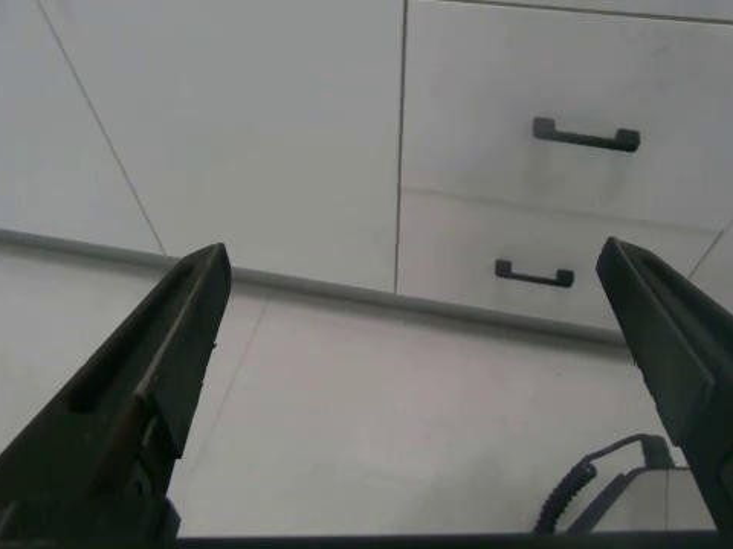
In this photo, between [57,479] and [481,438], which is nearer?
[57,479]

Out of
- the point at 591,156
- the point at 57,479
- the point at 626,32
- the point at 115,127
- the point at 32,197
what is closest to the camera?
the point at 57,479

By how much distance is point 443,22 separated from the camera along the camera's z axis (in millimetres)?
468

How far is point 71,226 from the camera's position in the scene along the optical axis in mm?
831

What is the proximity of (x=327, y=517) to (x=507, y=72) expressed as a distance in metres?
0.59

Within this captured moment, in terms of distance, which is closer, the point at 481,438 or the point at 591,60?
the point at 591,60

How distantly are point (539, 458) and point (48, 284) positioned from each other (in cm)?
89.5

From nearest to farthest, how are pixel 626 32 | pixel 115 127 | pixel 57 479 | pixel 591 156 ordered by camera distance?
pixel 57 479 → pixel 626 32 → pixel 591 156 → pixel 115 127

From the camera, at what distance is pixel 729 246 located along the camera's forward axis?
0.59 metres

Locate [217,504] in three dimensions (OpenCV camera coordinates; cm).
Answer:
(-20.5, 31.6, 68.3)

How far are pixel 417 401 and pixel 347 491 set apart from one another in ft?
0.57

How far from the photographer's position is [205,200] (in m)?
0.72

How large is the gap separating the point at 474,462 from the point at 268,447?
0.30 m

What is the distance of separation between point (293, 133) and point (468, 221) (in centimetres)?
24.2

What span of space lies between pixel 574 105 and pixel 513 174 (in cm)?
10.2

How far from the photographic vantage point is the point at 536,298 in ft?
2.39

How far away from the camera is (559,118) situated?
20.23 inches

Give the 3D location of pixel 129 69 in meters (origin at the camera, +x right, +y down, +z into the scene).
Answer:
(-0.274, -0.236, 0.581)

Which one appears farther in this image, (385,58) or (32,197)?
(32,197)

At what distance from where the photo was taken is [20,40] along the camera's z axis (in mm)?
581

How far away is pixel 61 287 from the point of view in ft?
3.00

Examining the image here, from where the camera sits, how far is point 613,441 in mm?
752

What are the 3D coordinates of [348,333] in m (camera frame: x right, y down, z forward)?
(-0.032, 0.101, 0.861)
